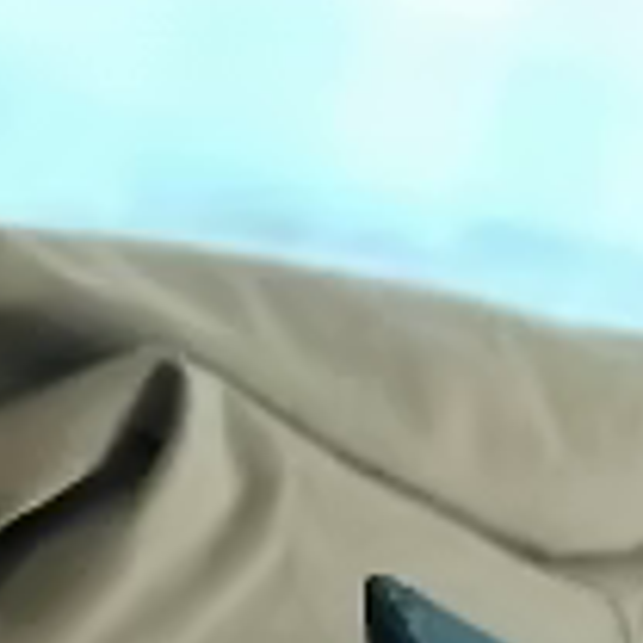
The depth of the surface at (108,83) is 209 millimeters.
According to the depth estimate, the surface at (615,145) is 299 millimeters from the camera.
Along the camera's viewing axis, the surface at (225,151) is 229 millimeters out.
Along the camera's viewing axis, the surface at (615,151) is 300 millimeters out.
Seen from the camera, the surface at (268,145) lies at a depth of 235 millimeters.
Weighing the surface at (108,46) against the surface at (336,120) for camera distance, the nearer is the surface at (108,46).
